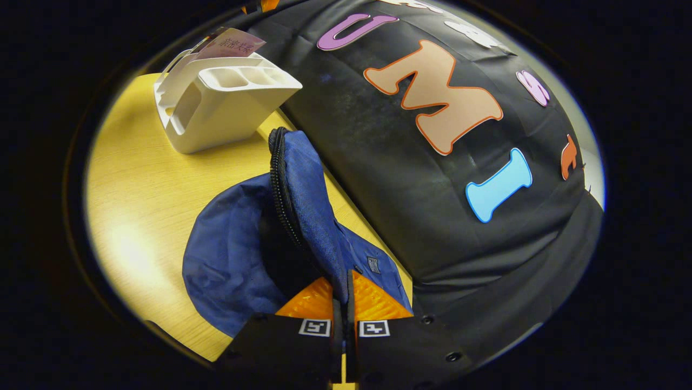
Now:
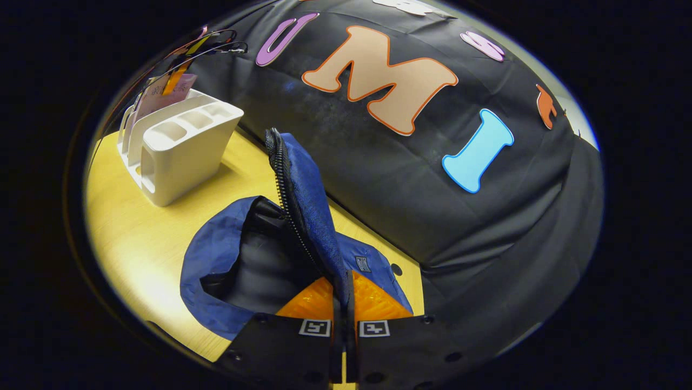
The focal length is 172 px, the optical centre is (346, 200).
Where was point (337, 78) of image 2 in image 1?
[396, 83]
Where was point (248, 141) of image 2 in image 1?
[284, 119]
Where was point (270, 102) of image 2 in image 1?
[320, 87]
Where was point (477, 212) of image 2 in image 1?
[481, 240]
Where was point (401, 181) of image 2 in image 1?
[425, 196]
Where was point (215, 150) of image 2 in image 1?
[259, 114]
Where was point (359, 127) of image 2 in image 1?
[402, 134]
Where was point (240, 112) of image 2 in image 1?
[298, 85]
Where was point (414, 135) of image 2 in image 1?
[450, 156]
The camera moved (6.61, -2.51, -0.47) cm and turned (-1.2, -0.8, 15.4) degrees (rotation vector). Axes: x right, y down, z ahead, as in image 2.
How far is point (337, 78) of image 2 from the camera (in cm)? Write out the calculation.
Match in image 1: (396, 83)
Lens distortion: too large to triangulate
Estimated depth: about 36.0 cm
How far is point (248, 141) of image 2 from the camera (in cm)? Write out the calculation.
Match in image 1: (284, 119)
Lens distortion: too large to triangulate
Estimated depth: about 53.5 cm
